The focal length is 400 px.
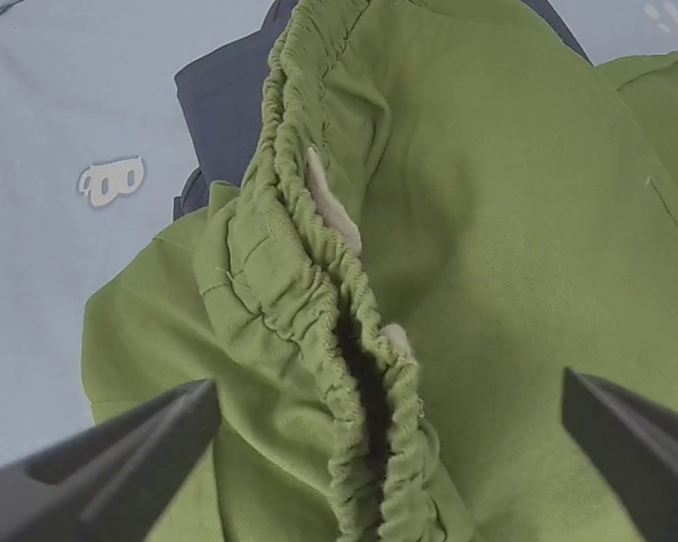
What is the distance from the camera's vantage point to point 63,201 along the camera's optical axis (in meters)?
0.23

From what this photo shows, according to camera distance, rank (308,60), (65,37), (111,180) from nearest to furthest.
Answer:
1. (308,60)
2. (111,180)
3. (65,37)

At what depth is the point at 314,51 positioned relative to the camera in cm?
12.7

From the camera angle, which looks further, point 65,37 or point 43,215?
point 65,37

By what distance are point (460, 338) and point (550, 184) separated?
0.06 metres

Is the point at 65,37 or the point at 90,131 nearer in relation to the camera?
the point at 90,131

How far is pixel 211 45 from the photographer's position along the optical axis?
9.82 inches

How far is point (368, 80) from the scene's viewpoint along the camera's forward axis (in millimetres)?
139

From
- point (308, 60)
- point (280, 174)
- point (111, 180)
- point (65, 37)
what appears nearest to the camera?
point (280, 174)

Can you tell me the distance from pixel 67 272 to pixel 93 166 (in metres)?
0.07

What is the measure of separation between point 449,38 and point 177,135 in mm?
170

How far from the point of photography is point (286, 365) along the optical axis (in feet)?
0.37

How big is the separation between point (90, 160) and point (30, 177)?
0.189 ft

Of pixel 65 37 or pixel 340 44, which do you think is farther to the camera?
pixel 65 37

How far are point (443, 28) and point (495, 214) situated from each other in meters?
0.09

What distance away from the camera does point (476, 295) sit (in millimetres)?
123

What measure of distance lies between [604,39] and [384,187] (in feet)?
0.67

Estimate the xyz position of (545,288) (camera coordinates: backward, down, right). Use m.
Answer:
(-0.124, 0.008, 0.068)

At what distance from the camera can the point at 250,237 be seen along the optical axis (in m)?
0.10

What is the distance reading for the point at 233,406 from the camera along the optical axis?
0.12 metres

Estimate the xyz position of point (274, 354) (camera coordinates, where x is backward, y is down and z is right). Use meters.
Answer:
(-0.112, 0.024, -0.018)

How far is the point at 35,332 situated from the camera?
0.656 feet

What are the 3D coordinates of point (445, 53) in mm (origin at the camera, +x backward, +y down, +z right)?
(-140, -87, 42)
